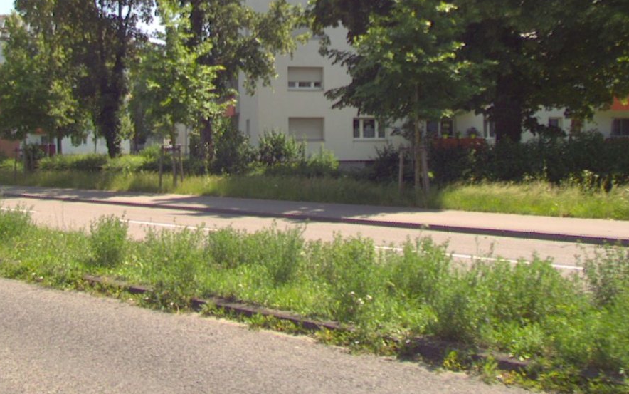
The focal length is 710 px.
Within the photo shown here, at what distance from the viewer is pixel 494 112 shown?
76.6 feet

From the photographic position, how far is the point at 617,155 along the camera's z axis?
60.7 ft

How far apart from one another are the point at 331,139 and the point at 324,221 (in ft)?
76.6

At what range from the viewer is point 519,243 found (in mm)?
12084

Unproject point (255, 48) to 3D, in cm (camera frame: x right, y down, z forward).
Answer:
(-218, -535, 2596)

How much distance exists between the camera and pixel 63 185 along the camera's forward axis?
79.0ft

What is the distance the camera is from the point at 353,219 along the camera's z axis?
14825 mm

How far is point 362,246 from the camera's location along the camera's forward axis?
36.0ft

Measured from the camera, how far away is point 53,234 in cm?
975

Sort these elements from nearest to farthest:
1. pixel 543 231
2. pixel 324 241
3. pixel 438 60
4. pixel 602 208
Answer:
1. pixel 324 241
2. pixel 543 231
3. pixel 602 208
4. pixel 438 60

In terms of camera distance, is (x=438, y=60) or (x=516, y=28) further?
(x=516, y=28)

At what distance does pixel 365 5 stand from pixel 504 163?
18.6 feet

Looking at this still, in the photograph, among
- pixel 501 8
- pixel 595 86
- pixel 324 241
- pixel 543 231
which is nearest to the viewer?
pixel 324 241

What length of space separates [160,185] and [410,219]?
1027cm

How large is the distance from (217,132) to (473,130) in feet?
52.6

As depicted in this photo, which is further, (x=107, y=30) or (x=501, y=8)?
(x=107, y=30)

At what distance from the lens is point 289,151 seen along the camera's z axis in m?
25.9

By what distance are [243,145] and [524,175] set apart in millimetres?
12636

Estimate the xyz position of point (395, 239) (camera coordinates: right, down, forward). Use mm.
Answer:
(1242, 646, 11861)

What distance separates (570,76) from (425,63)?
27.2 ft

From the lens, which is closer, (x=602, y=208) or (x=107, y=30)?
(x=602, y=208)

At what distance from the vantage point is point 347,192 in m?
18.2

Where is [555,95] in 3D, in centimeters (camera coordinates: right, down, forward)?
(752, -321, 2390)
